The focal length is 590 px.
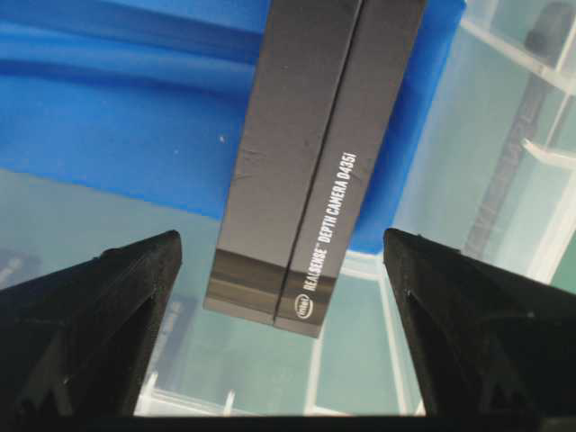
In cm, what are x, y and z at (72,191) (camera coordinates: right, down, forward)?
(-12.2, -1.9, 33.9)

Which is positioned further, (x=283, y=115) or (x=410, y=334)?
(x=283, y=115)

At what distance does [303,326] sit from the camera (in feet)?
0.821

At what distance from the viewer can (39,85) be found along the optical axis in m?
0.308

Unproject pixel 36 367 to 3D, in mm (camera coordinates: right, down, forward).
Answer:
(-36, 21, 86)

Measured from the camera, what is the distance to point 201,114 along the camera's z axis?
310 millimetres

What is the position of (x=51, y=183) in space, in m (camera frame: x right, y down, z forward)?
(-0.134, -0.023, 0.337)

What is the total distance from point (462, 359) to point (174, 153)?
0.772 feet

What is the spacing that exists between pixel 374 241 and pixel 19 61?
21.4 centimetres

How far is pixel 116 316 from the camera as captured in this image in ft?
0.386

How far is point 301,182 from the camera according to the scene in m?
0.225

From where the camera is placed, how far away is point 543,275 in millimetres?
181

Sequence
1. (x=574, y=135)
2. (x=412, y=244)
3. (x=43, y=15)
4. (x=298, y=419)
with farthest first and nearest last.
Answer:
1. (x=43, y=15)
2. (x=574, y=135)
3. (x=412, y=244)
4. (x=298, y=419)

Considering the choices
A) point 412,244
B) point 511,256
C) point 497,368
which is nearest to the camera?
point 497,368

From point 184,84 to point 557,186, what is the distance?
0.650 feet

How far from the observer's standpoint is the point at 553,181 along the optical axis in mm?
170

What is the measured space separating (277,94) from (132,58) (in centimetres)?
12.1

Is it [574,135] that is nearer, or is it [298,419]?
[298,419]

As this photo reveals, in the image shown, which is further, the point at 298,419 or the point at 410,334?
the point at 410,334

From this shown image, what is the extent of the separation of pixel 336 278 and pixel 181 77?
13.9 centimetres

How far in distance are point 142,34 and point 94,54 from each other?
27mm

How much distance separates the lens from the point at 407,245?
139 millimetres

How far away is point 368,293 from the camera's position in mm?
349
